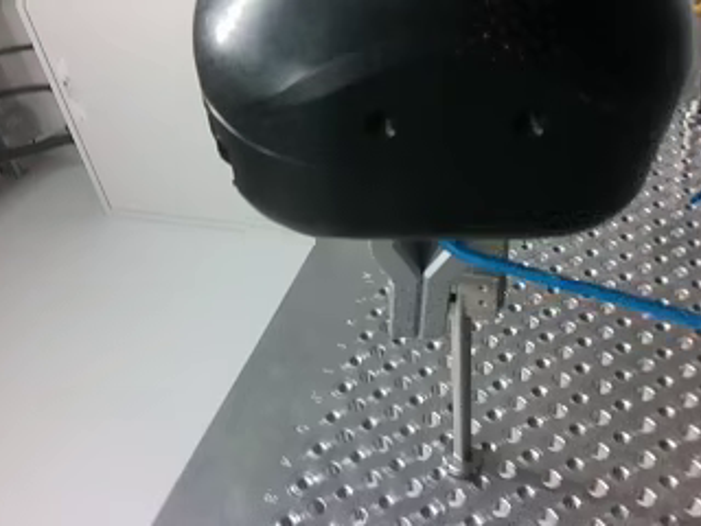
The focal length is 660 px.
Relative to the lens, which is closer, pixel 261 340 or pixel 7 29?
pixel 261 340

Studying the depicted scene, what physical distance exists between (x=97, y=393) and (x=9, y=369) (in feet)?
0.739

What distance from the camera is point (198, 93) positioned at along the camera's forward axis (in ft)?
4.790

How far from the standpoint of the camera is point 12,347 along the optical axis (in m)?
1.453

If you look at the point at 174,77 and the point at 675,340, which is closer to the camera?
the point at 675,340

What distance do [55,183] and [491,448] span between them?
1.920 metres

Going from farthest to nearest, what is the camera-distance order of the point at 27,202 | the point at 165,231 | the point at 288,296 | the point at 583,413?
the point at 27,202
the point at 165,231
the point at 288,296
the point at 583,413

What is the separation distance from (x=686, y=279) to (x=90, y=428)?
114.9 centimetres

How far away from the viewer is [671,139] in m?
0.520

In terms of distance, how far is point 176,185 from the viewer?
1656 mm

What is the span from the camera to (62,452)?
4.039ft

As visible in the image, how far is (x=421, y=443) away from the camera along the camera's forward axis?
326 millimetres

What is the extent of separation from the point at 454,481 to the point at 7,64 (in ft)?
6.359

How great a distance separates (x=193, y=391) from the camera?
1.305 m

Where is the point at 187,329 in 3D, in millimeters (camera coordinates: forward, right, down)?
(1432, -349, 143)

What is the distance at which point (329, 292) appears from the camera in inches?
16.66

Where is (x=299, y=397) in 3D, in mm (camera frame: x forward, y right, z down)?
(358, -28, 73)

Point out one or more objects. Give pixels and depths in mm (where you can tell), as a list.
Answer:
- post (461, 395): 283 mm
- blue cable (607, 294)
